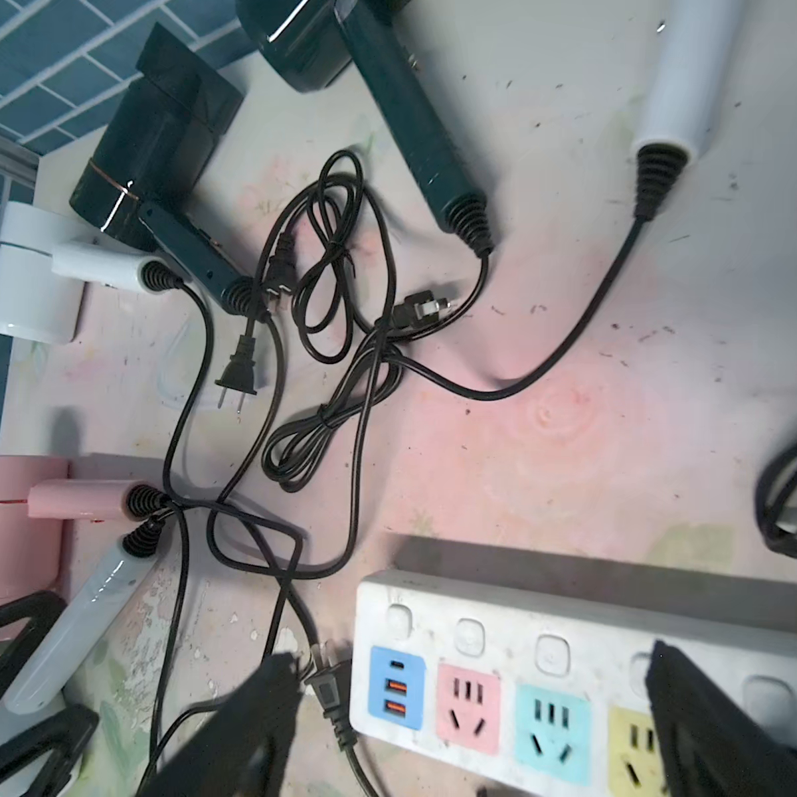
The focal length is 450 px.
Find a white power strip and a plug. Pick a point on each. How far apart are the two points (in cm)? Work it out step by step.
White power strip: pixel (497, 679), depth ≈ 21.5 cm
Plug: pixel (417, 311), depth ≈ 27.1 cm
Offset across the image ≈ 18.1 cm
Depth offset = 27.1 − 21.5 = 5.6 cm
Straight-line distance = √(offset across the image² + depth offset²) = √(18.1² + 5.6²) = 18.9 cm
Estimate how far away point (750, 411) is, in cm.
20.9
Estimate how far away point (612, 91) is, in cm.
25.5
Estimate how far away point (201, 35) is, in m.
0.41
